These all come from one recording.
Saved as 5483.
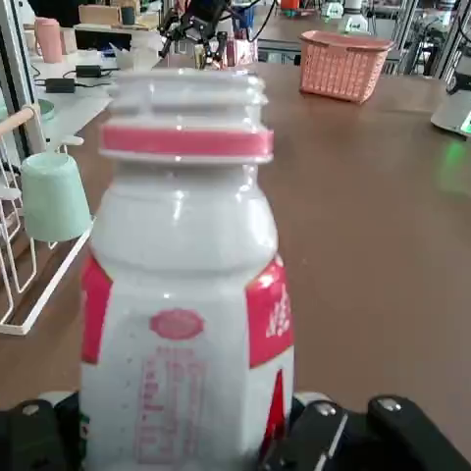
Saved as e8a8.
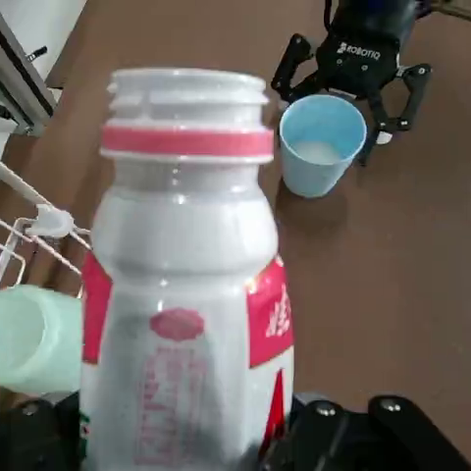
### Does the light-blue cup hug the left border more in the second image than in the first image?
No

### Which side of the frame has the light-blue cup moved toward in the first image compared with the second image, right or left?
Left

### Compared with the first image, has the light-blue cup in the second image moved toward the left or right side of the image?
Right

